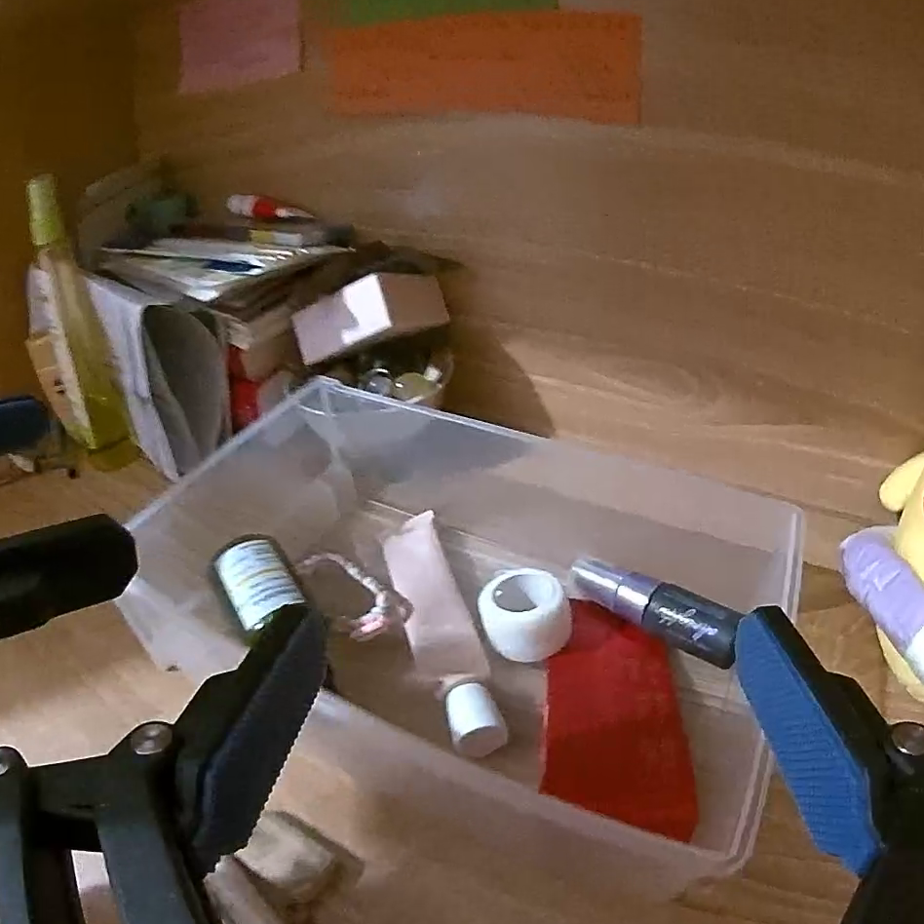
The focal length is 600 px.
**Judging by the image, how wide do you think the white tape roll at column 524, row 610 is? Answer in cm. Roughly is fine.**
The width of the white tape roll at column 524, row 610 is 4 centimetres.

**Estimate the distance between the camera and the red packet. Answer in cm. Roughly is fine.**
The estimated depth of the red packet from the camera is 20 centimetres.

